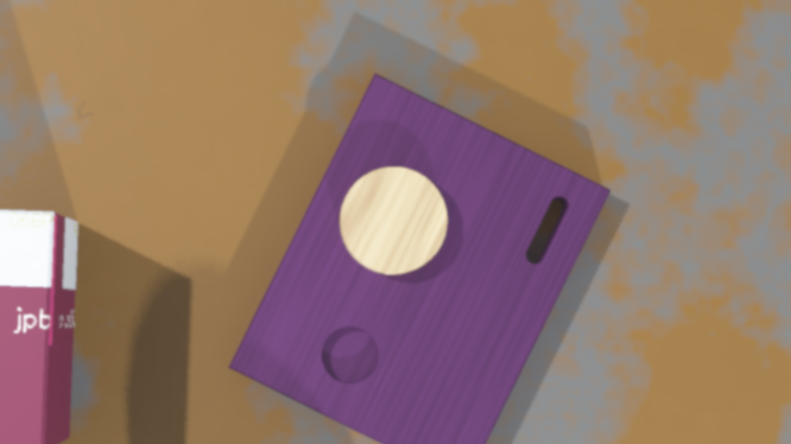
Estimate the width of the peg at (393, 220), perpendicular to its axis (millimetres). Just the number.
26
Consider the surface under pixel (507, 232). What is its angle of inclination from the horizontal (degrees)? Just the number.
0
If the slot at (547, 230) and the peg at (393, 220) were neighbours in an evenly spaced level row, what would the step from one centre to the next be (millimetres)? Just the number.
39
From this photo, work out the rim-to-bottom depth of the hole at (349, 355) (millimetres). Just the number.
3
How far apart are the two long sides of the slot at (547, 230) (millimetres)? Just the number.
5
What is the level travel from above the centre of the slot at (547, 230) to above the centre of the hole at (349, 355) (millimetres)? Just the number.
59
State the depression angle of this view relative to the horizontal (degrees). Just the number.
85
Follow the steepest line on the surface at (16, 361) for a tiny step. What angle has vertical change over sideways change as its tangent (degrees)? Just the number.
0
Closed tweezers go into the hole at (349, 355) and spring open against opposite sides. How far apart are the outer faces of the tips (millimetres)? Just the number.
14
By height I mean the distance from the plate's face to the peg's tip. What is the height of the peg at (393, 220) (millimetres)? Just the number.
6
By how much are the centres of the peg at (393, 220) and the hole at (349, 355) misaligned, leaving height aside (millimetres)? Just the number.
35
